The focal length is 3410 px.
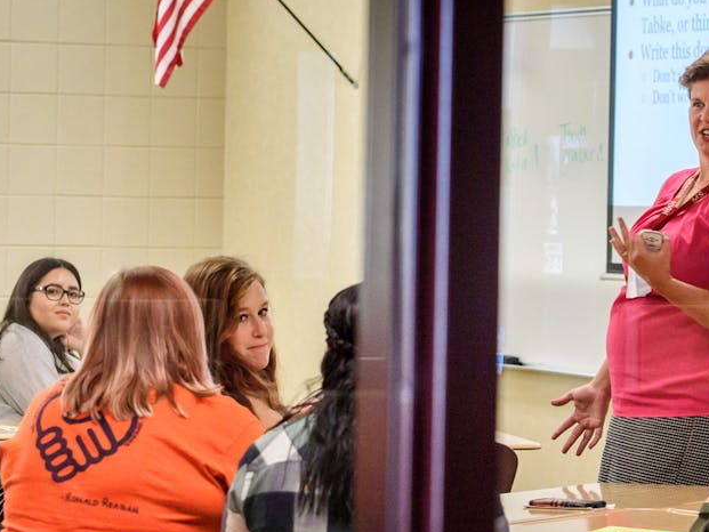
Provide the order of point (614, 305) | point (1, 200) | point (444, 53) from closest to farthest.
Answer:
point (444, 53) → point (1, 200) → point (614, 305)

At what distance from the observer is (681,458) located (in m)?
7.37

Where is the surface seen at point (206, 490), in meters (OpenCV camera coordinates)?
(-0.26, 0.39, 5.99)

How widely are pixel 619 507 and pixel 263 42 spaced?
1.35 metres

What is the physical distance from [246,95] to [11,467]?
0.83 meters

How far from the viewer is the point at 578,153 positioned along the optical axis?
6.71 meters

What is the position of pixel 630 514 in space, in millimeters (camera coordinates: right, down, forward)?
(569, 512, 7029)

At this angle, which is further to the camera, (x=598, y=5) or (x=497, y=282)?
(x=598, y=5)

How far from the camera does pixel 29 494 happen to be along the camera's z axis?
19.8 ft

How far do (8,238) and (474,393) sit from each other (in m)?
2.76

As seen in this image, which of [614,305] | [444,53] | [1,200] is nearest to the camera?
[444,53]

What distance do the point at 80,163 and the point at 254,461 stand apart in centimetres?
77

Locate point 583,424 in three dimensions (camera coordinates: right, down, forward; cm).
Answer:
(46, 31, 677)

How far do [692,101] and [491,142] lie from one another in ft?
12.2

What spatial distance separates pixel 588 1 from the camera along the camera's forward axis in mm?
6688

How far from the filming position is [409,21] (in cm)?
333

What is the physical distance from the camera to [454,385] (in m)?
3.33

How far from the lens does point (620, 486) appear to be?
7.14 meters

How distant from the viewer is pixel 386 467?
338cm

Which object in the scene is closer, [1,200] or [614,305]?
[1,200]

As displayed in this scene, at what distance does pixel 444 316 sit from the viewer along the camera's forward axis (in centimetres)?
333

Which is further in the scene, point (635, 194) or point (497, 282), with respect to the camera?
point (635, 194)

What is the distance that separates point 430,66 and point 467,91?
0.05 meters
